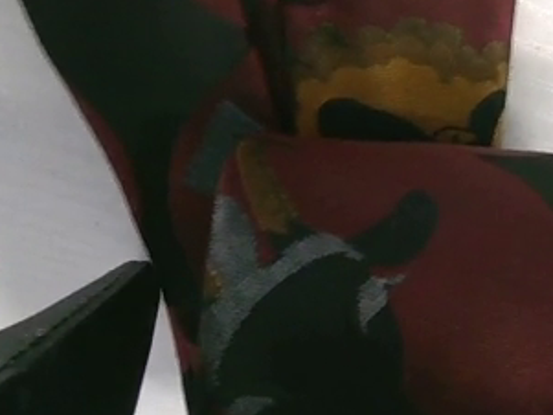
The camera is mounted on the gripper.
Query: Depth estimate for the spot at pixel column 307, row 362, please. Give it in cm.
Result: 8.7 centimetres
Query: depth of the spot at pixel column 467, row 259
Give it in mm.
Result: 86 millimetres
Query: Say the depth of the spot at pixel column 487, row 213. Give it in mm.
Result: 88 millimetres
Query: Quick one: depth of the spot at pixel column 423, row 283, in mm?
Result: 86 millimetres
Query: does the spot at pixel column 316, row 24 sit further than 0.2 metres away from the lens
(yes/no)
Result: No
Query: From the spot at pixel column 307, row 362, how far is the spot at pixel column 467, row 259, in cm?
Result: 2.3 centimetres
